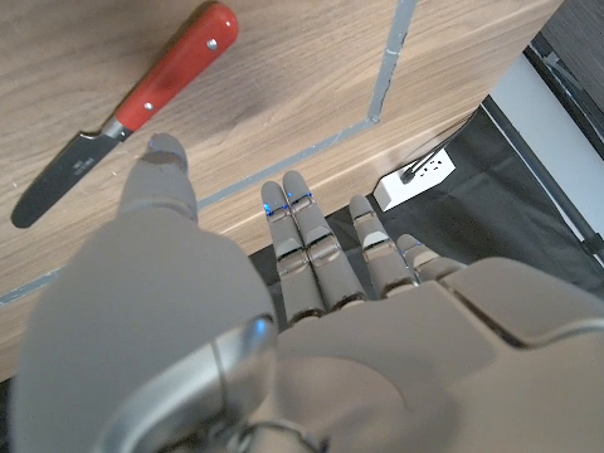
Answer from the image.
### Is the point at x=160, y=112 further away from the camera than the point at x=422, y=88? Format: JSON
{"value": false}

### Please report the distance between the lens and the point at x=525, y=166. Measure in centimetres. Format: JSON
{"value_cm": 56.7}

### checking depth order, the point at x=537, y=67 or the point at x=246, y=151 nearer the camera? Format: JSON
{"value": "point at x=246, y=151"}

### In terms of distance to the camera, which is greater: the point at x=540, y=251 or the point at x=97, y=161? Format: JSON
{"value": "point at x=540, y=251"}

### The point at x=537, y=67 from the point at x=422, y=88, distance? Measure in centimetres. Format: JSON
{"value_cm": 185.0}

